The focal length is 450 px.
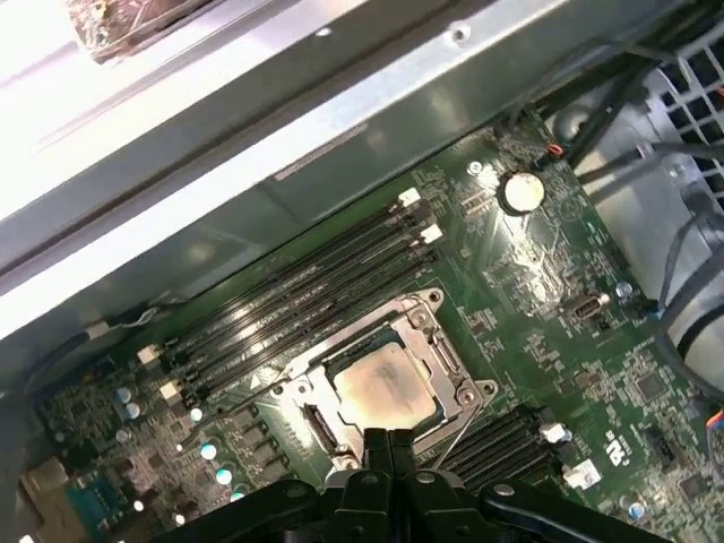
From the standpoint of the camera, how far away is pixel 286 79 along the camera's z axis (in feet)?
0.27

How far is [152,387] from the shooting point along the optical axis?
231 millimetres

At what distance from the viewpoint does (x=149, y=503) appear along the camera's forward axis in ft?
0.76

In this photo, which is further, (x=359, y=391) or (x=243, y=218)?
(x=359, y=391)

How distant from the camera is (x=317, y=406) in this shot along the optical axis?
0.23 meters

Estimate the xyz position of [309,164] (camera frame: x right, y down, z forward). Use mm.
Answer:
(-15, -33, 131)

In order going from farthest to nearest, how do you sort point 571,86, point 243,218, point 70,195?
point 571,86
point 243,218
point 70,195

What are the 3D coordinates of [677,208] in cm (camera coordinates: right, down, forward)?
(17.7, -3.8, 24.7)

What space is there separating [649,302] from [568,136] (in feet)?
0.32

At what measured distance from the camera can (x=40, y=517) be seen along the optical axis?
0.663 ft

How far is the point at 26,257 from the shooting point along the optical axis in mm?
82

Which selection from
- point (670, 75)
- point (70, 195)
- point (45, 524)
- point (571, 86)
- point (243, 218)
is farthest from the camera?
point (571, 86)

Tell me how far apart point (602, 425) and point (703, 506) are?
0.225ft

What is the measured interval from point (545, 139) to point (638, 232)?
0.08 m

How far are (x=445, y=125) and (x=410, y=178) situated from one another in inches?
1.93

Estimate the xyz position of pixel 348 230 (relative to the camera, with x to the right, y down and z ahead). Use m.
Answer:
(-0.005, -0.024, 0.230)

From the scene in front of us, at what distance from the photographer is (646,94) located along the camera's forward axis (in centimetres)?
24.2

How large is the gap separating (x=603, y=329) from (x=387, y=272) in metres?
0.11

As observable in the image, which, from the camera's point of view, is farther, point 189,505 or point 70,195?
point 189,505

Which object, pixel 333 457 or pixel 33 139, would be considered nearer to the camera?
pixel 333 457

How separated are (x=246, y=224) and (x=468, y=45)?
9.9 centimetres

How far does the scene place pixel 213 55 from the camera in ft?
0.84

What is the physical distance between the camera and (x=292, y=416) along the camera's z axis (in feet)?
0.76
